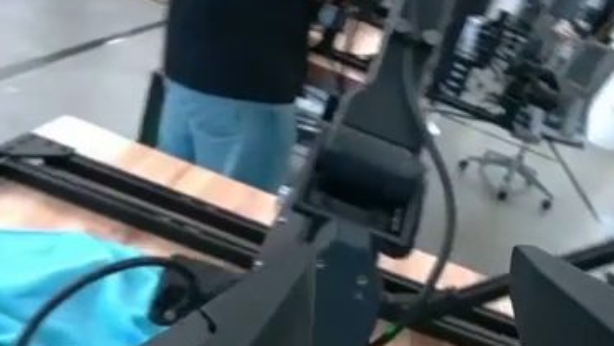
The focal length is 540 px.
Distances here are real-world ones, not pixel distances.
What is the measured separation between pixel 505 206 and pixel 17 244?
2.913 metres

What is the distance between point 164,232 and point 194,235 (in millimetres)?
34

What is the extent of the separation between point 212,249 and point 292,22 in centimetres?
66.8

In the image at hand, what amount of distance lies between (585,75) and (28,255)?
3.289 m

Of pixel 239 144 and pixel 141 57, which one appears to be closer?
pixel 239 144

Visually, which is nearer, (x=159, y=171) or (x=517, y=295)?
(x=517, y=295)

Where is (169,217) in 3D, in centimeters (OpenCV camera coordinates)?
(-15.9, 5.3, 65.3)

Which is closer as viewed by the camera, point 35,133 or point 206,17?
point 35,133

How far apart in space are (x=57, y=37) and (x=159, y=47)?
0.609m

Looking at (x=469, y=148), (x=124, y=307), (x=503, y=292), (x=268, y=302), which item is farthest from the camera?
(x=469, y=148)

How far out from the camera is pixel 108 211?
63.6 centimetres

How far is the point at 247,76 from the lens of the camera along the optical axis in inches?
46.59

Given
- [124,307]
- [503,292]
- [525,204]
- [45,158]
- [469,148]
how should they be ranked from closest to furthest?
[124,307] < [503,292] < [45,158] < [525,204] < [469,148]

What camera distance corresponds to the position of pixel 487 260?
2.433 meters

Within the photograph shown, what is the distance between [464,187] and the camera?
3122 millimetres

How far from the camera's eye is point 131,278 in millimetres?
508

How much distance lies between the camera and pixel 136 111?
8.811ft

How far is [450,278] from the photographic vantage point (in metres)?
0.717

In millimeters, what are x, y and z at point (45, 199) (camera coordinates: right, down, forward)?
(-285, 29, 627)

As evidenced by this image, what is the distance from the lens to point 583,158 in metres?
4.254

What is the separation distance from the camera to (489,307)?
67.8 cm

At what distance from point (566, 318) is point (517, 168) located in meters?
3.613

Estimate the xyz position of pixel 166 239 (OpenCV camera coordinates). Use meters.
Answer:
(-0.157, 0.075, 0.632)
